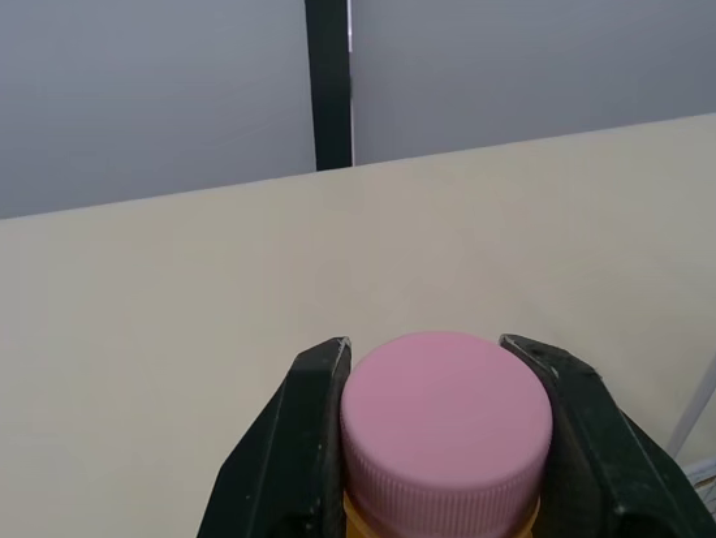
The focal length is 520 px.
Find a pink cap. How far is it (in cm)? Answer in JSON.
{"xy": [444, 429], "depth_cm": 7.0}
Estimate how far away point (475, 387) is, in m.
0.08
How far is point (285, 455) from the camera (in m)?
0.06
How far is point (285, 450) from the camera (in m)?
0.06
